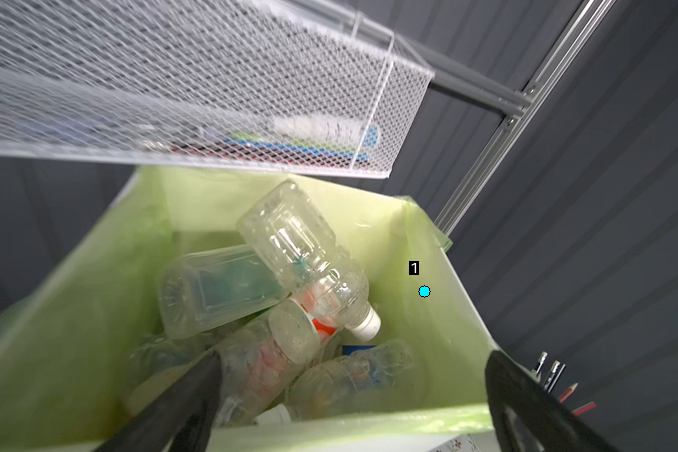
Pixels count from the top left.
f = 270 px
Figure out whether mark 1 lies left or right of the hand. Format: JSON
{"result": "right"}

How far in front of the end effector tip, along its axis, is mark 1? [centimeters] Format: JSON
{"result_cm": 15.6}

